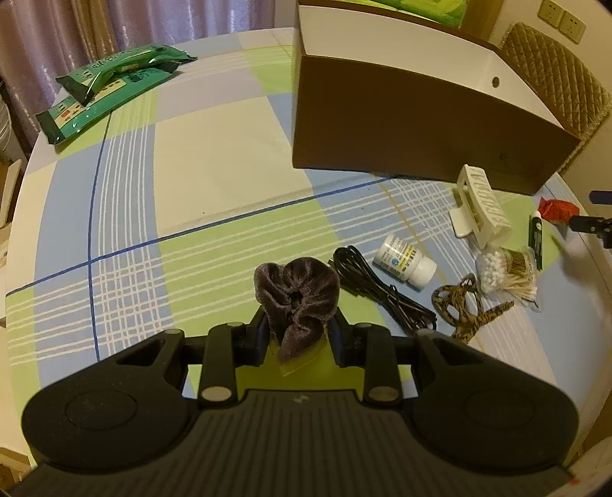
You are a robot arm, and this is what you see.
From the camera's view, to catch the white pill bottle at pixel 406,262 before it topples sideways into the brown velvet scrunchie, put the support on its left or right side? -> left
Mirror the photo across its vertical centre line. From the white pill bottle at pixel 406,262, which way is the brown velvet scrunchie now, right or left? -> right
